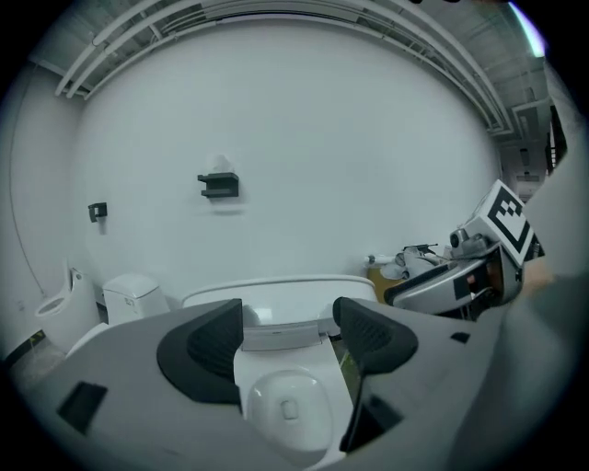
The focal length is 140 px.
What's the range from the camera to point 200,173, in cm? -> ~60.1 cm
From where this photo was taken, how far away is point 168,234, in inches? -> ~25.1 in
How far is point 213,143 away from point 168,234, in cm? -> ~55.8 cm
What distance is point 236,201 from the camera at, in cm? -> ~64.7 cm
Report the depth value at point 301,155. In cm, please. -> ~63.4 cm
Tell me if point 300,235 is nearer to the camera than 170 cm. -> yes
